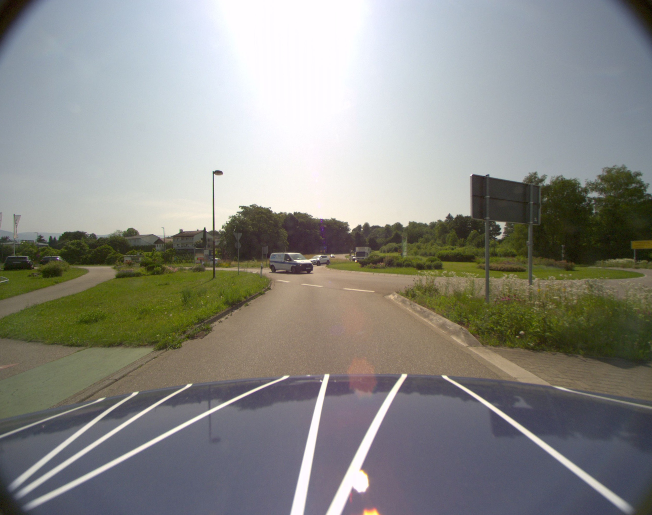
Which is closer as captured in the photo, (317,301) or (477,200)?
(477,200)

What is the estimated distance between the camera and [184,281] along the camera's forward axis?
56.6ft

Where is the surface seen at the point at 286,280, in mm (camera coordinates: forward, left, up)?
(15631, 2762, -1381)

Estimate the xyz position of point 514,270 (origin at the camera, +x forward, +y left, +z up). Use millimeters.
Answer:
(17791, -14522, -781)

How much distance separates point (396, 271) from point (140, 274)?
70.4 ft

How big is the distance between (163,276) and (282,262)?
9995 mm

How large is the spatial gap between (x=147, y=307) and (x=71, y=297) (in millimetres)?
6461

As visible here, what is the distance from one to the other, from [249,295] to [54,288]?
15142 mm

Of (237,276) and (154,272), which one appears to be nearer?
(237,276)

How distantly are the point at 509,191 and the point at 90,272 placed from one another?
37.3m

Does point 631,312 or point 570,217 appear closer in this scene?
point 631,312

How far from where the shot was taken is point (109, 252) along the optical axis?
6479 centimetres

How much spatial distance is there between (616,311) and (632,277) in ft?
57.3

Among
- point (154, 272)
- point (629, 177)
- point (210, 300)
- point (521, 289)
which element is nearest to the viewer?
point (521, 289)

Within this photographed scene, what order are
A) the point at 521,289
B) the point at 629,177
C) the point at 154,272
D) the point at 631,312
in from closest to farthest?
the point at 631,312
the point at 521,289
the point at 154,272
the point at 629,177

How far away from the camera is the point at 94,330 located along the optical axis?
220 inches

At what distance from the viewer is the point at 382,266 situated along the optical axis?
22.0 meters

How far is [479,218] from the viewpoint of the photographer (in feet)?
18.5

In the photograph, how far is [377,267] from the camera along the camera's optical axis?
2212 cm

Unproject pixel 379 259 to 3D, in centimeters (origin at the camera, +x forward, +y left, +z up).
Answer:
(2429, -556, 3)

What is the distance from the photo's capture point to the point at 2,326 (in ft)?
21.8

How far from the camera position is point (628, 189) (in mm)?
41033

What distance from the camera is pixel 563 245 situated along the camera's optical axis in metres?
38.3
